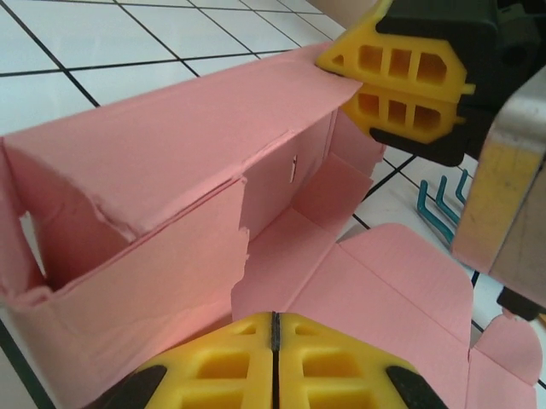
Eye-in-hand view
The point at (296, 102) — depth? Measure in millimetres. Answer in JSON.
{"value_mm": 103}
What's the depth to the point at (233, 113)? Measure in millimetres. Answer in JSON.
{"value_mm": 88}
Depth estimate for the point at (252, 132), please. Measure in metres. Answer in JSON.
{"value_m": 0.082}
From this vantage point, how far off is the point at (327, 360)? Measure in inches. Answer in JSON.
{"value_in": 2.8}
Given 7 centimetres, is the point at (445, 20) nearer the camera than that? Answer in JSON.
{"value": false}
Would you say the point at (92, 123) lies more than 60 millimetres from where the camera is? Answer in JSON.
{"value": true}
